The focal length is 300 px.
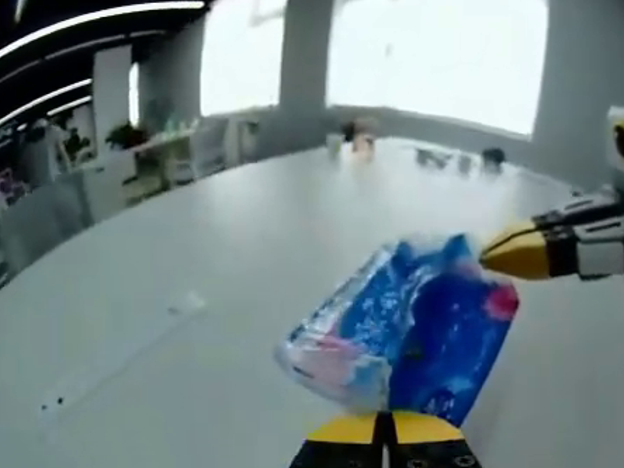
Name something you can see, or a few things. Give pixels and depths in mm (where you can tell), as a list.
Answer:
- blue-and-clear plastic packet [425, 325]
- small bottle [356, 137]
- thin white strip [122, 360]
- white table [222, 262]: 451 mm

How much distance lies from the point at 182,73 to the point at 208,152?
2.52 meters

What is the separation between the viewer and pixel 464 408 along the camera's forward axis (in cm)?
10.4

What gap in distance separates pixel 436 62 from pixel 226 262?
214.2 centimetres

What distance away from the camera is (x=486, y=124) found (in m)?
1.73

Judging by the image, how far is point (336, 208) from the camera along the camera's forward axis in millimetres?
628

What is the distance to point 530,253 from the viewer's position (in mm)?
148

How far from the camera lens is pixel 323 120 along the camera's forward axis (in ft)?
8.63

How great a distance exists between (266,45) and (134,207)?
9.294 feet

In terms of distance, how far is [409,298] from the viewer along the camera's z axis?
15.4 cm

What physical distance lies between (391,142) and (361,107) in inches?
39.37

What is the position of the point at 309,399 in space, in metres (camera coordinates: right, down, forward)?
(-0.007, 0.142, 0.231)

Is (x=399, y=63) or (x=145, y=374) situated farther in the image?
(x=399, y=63)

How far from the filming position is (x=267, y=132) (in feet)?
9.49

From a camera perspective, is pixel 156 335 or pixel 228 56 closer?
pixel 156 335

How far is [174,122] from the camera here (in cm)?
302.0

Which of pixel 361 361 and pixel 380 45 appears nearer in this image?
pixel 361 361

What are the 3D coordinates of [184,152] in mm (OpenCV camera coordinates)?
(-1301, -846, 2753)
